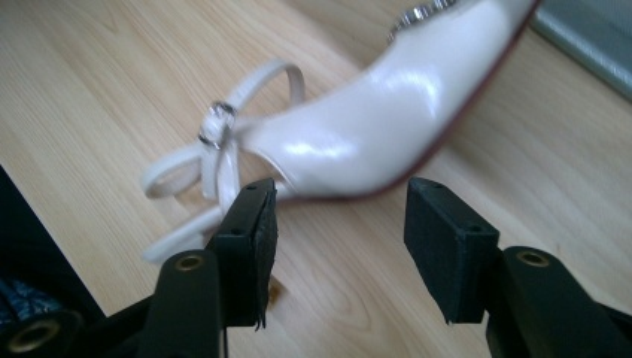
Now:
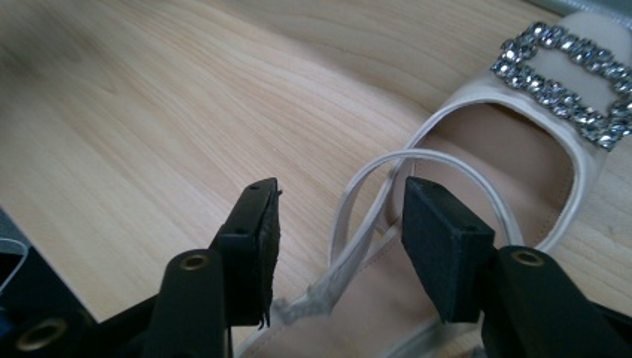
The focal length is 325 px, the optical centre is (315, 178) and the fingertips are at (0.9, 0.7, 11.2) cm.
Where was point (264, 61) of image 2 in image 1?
[276, 33]
